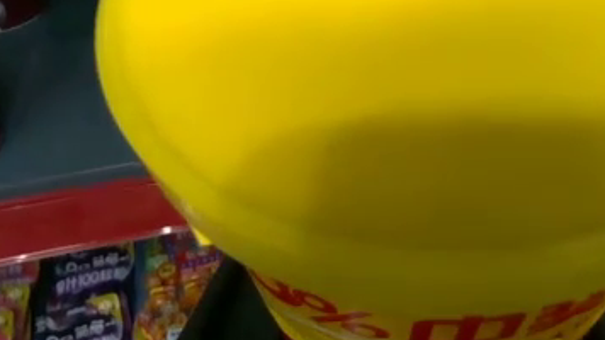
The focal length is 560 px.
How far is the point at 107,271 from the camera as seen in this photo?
0.781m

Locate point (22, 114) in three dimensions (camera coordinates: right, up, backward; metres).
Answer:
(-0.181, 0.035, -0.397)

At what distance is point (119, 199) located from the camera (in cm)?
34.9

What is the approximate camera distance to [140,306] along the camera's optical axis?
2.368ft

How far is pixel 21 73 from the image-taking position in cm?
42.7

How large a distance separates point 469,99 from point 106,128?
35.8cm

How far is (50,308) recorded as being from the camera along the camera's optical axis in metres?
0.764

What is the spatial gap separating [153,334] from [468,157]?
70.9 centimetres

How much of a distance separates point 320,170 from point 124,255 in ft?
2.571

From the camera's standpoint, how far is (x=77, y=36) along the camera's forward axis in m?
0.453

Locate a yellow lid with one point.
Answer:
(457, 73)

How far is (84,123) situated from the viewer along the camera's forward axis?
0.383 meters

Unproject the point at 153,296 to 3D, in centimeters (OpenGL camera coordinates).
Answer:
(-18.4, -16.3, -72.9)

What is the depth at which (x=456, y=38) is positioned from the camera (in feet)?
0.166
